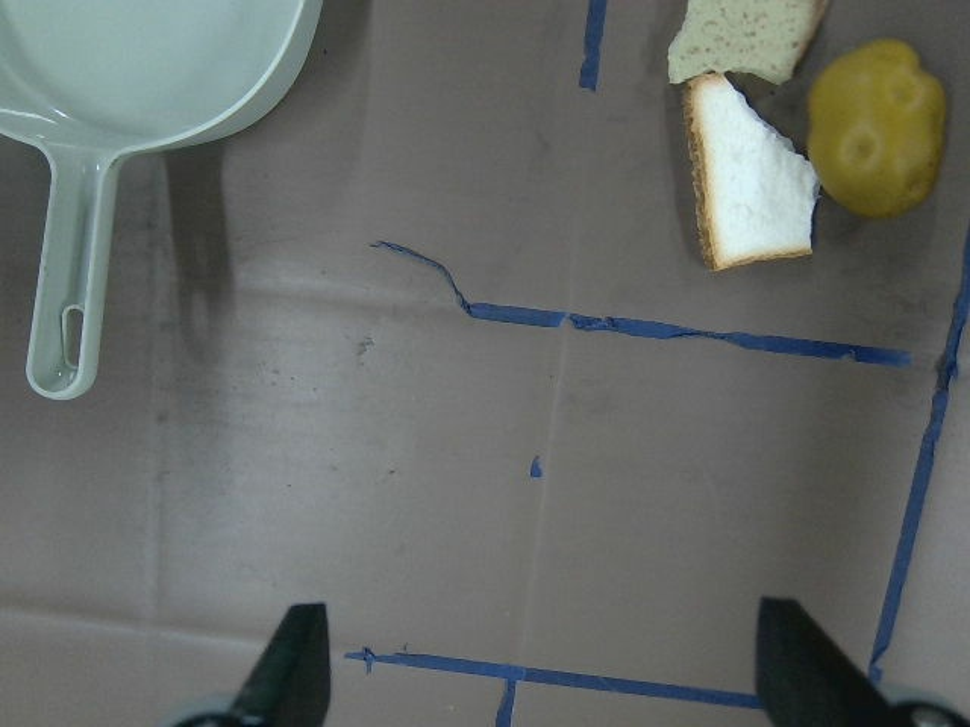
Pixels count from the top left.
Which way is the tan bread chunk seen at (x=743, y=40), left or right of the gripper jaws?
right
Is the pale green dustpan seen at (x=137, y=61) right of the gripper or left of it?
left
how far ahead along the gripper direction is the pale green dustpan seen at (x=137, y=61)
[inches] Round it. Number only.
11
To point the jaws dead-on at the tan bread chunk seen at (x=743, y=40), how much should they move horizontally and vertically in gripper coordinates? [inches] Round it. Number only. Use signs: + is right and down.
(5, -8)
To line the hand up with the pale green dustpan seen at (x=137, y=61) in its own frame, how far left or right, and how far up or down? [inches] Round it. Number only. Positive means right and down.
(-9, -8)
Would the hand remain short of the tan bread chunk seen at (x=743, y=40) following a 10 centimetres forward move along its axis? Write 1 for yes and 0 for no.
1
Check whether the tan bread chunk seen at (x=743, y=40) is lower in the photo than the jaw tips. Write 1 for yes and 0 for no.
0
